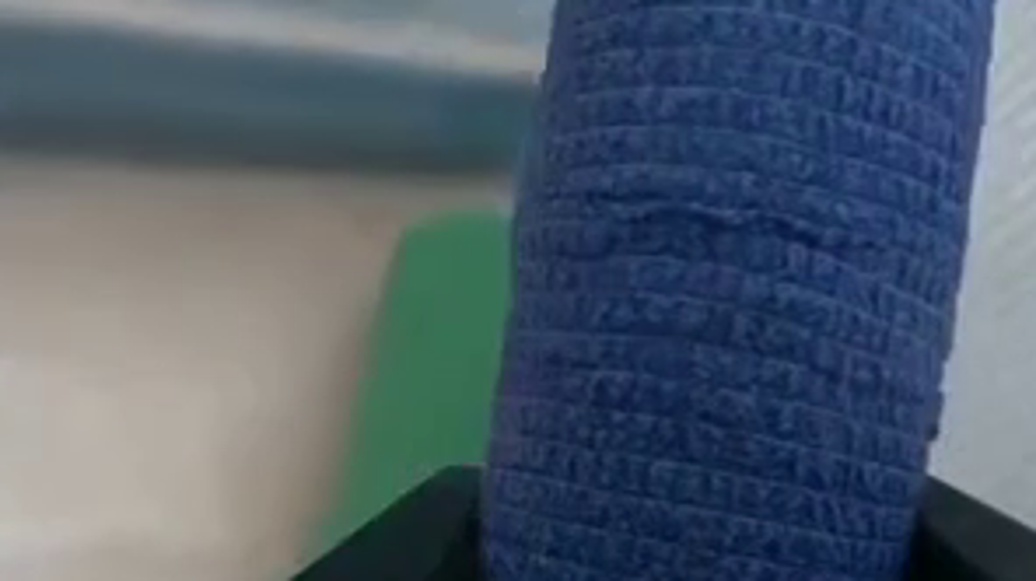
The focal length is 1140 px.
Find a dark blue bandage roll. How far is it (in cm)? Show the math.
Position in the image: (740, 222)
Endpoints: (505, 353), (935, 411)
Span in the image = √((935 − 505)² + (411 − 353)²) = 434 px
Actual span ≈ 3.6 cm
Distance from the camera = focal length × actual span / span in the image = 1140 × 3.6 / 434 = 9.5 cm
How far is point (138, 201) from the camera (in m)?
0.23
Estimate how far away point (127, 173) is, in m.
0.23
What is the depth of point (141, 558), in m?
0.20
